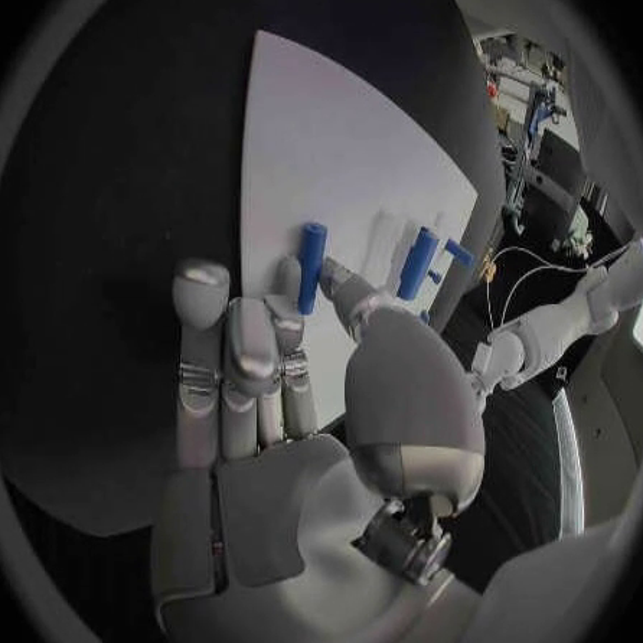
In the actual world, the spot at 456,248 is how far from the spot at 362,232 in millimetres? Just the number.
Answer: 190
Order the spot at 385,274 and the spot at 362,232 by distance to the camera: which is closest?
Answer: spot at 362,232
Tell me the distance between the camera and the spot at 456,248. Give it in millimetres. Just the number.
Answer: 238
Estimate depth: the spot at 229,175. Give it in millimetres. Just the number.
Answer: 79
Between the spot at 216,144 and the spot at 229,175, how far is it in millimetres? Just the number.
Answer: 14
